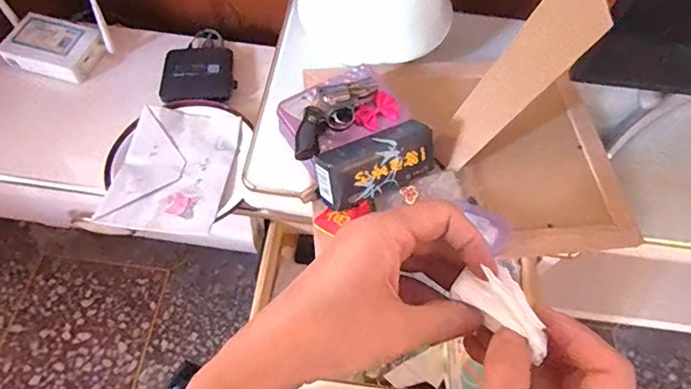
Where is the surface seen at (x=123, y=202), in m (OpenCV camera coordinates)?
(-0.287, 0.010, 0.598)

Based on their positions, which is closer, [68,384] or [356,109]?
[356,109]

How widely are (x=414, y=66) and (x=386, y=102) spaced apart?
0.12m

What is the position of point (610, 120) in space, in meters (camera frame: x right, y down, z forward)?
(0.327, -0.092, 0.560)

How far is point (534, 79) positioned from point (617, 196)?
172 millimetres

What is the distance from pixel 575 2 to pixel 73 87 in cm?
73.7

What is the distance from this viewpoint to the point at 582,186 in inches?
20.64

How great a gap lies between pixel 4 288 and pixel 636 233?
40.92 inches

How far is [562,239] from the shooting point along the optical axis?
0.48 m

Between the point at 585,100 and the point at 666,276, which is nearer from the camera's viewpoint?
the point at 585,100

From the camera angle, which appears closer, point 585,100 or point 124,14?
point 585,100

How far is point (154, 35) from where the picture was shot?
79.9 cm

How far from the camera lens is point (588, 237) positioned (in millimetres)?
491

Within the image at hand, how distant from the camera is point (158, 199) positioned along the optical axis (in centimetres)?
60.4

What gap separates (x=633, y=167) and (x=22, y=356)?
101.1 cm

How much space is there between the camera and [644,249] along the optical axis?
50.2 centimetres

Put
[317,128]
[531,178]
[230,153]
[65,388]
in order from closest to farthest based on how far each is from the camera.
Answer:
[317,128]
[531,178]
[230,153]
[65,388]

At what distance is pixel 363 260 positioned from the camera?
9.51 inches

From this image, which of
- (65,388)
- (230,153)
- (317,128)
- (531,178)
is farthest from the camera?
(65,388)

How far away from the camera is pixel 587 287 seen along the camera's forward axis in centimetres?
84.3

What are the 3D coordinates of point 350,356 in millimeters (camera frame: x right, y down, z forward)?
(2, 79, 232)

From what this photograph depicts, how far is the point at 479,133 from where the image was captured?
49.5 cm

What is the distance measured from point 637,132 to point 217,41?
653 mm
